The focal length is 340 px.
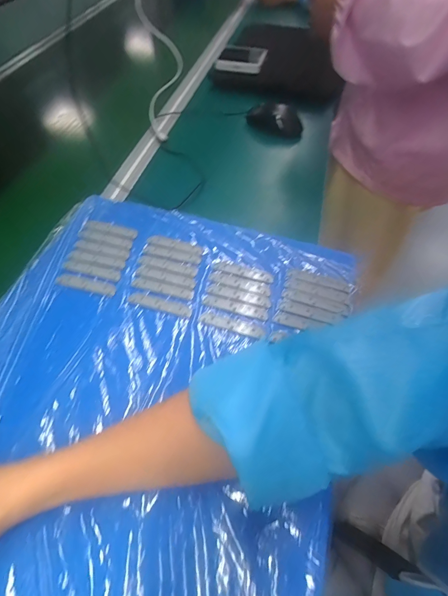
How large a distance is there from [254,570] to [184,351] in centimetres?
19.7

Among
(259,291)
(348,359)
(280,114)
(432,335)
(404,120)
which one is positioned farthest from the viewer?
(280,114)

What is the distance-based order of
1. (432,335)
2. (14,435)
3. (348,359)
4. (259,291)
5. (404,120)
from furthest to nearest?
(404,120), (259,291), (14,435), (348,359), (432,335)

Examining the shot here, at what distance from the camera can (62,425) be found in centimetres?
31.9

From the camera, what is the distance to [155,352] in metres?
0.368

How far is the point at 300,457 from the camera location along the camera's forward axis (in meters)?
0.243

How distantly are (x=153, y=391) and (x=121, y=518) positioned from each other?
0.351 ft

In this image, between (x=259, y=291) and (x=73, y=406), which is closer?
(x=73, y=406)

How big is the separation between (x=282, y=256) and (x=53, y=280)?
290mm

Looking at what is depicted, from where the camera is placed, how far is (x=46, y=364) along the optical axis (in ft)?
1.193

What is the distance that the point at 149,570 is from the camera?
26.0 cm

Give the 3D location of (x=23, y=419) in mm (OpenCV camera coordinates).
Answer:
(-193, 117, 326)

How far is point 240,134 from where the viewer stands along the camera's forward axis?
0.662m

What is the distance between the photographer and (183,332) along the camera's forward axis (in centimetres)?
38.1

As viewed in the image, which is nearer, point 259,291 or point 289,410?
point 289,410

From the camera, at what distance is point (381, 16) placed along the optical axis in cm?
44.7

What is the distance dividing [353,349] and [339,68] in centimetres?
53.4

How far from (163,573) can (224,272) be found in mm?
305

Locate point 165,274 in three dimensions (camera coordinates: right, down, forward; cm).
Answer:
(-7.4, -2.9, 42.9)

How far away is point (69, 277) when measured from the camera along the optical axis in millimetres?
423

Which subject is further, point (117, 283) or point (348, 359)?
point (117, 283)

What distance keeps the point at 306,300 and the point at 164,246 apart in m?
0.199

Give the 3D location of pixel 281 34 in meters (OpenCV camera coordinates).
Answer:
(0.146, -0.668, 0.857)
